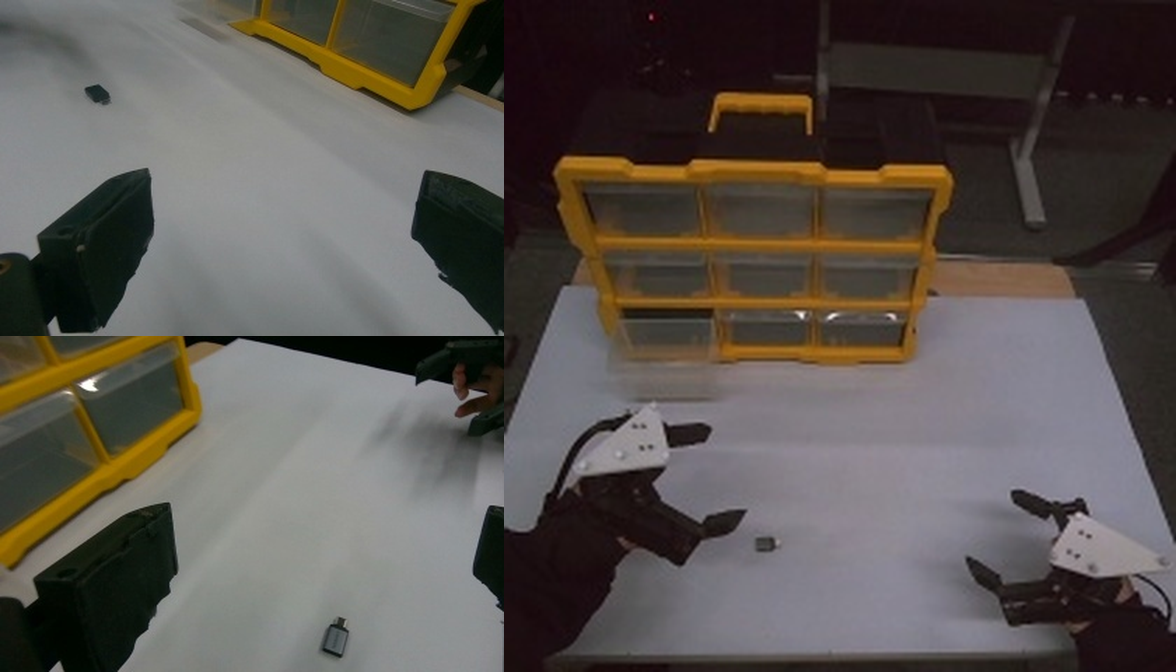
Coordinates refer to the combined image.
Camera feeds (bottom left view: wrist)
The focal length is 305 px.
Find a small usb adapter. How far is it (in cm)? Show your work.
Position in the image: (335, 639)
Opposite edges: (331, 655), (343, 617)
Size in pixels = √((343 − 331)² + (655 − 617)²) = 40 px
Real size ≈ 2.8 cm
Distance = focal length × real size ÷ size in pixels = 305 × 2.8 ÷ 40 = 21.4 cm
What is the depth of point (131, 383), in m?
0.288
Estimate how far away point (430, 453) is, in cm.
37.6
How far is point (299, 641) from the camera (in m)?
0.216
